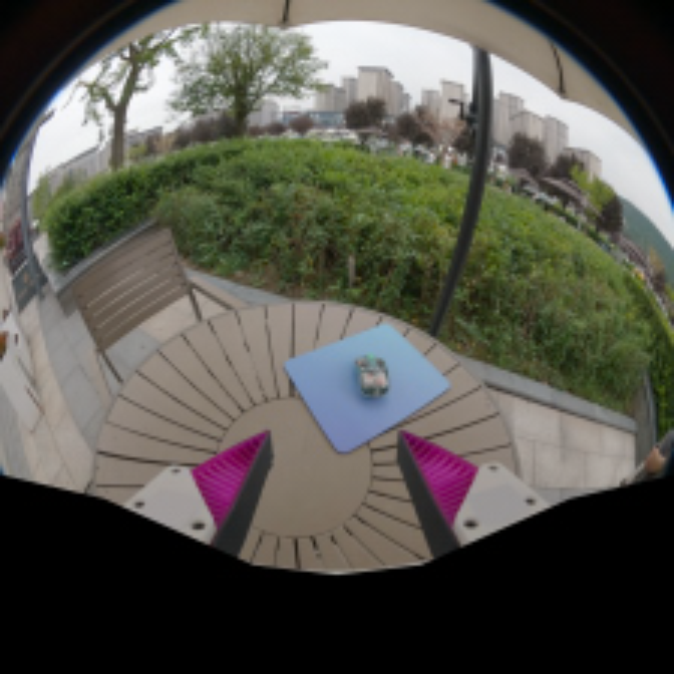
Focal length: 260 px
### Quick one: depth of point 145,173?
2.06 m

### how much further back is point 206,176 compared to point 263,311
1.64 m

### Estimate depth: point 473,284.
1.50 m

